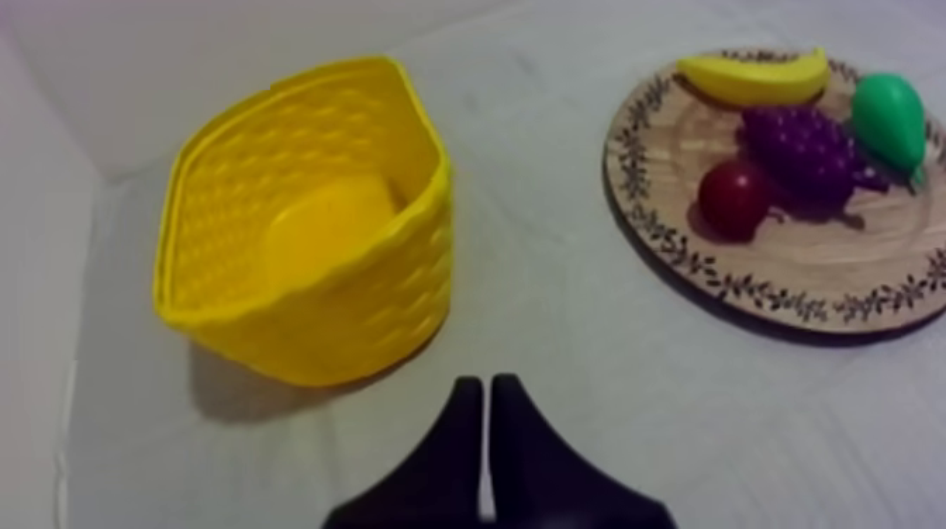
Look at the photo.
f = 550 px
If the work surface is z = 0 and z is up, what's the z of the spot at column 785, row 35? 0.000 metres.
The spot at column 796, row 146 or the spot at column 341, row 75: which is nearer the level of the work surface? The spot at column 796, row 146.
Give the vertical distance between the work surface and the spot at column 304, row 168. 0.031 metres.
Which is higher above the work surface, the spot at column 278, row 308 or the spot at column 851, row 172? The spot at column 278, row 308.
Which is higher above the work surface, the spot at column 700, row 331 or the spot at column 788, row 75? The spot at column 788, row 75.
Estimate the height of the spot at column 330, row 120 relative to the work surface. 0.063 metres.
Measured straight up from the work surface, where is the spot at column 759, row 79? 0.037 metres.
